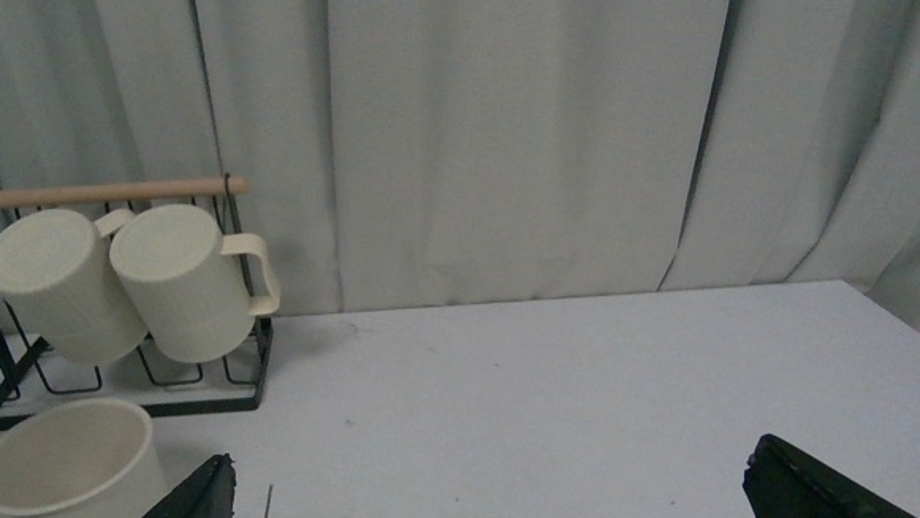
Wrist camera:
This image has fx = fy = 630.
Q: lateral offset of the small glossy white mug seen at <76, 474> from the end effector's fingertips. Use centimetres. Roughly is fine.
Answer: 23 centimetres to the left.
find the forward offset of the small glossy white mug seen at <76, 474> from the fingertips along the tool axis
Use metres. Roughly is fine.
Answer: 0.22 metres.
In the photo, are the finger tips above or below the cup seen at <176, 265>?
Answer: Below.
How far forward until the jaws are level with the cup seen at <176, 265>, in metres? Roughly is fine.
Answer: 0.30 metres.
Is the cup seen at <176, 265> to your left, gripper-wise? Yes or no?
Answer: Yes.
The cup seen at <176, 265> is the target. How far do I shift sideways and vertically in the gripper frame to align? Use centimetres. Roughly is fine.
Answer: 17 centimetres to the left, then 11 centimetres down.
